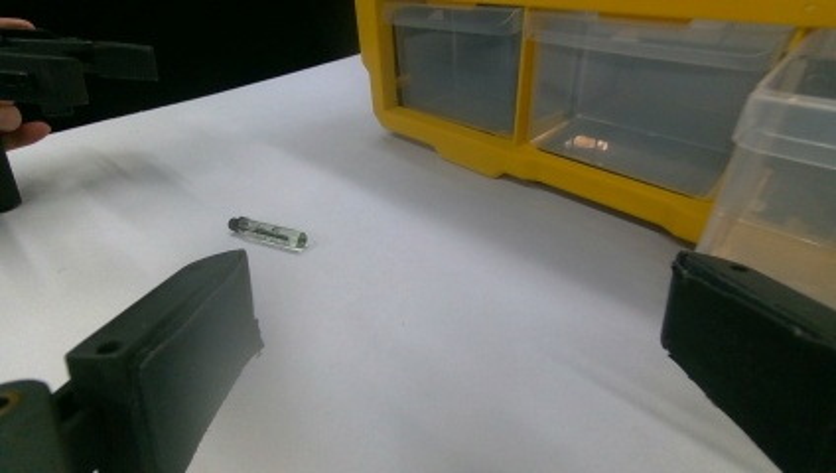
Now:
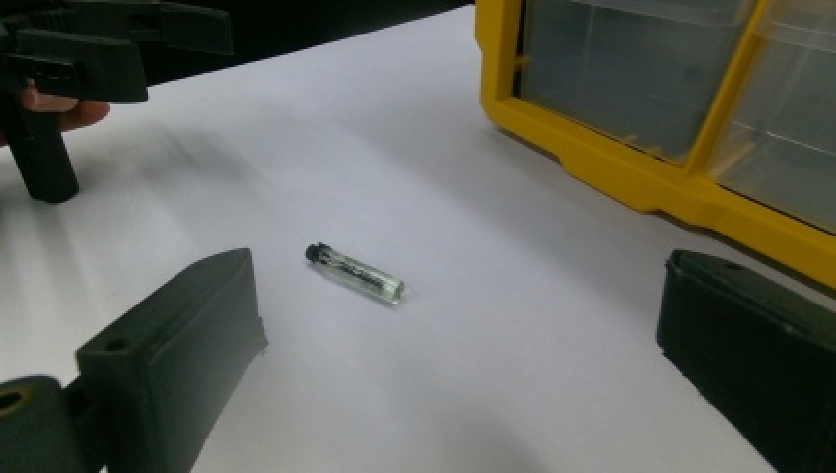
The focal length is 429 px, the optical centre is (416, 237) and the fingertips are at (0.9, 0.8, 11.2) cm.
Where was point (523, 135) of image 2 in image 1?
[408, 133]
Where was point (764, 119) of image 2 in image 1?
[572, 106]
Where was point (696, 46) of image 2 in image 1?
[512, 56]
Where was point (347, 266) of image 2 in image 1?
[260, 228]
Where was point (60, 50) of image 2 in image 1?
[15, 65]
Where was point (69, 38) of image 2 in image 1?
[24, 56]
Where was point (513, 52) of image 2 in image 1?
[393, 73]
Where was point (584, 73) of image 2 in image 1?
[453, 87]
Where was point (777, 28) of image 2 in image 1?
[540, 34]
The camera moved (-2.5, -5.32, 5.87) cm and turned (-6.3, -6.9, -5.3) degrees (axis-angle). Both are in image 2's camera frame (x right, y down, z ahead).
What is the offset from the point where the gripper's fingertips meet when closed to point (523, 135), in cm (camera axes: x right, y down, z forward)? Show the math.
Same point in image 1: (408, 133)
Lens distortion: small
Without the rotation = (408, 133) rotated by (6.3, 6.9, 5.3) degrees = (473, 83)
Shift in y = 83 − 135 = -52 px
Pixels from centre = 83 − 237 = -154 px
Depth = (focal length × move down − pixels from centre × move ahead) / shift = (429 × (-5.32) − (-154) × 5.87) / (-52) = (-2282.28 − (-903.98)) / (-52) = -1378.3 / (-52) = 26.5 cm
Right of the camera = (x − centre x) × depth / focal length = (523 − 416) × 26.5 / 429 = 6.6 cm
Down from the camera = (y − centre y) × depth / focal length = (135 − 237) × 26.5 / 429 = -6.3 cm
From the fingertips = (right, down, depth) − fingertips = (6.6, -6.3, 26.5) − (0.9, 0.8, 11.2) = (5.7, -7.1, 15.3) cm
Between the fingers? no
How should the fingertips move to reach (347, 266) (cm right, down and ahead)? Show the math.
Same point in image 1: (260, 228)
Lens distortion: small
Without the rotation = (260, 228) rotated by (6.3, 6.9, 5.3) degrees = (319, 170)
Shift in y = 170 − 266 = -96 px
Pixels from centre = 170 − 237 = -67 px
Depth = (focal length × move down − pixels from centre × move ahead) / shift = (429 × (-5.32) − (-67) × 5.87) / (-96) = (-2282.28 − (-393.29)) / (-96) = -1888.99 / (-96) = 19.7 cm
Right of the camera = (x − centre x) × depth / focal length = (347 − 416) × 19.7 / 429 = -3.2 cm
Down from the camera = (y − centre y) × depth / focal length = (266 − 237) × 19.7 / 429 = 1.3 cm
From the fingertips = (right, down, depth) − fingertips = (-3.2, 1.3, 19.7) − (0.9, 0.8, 11.2) = (-4.1, 0.5, 8.5) cm
Between the fingers? no
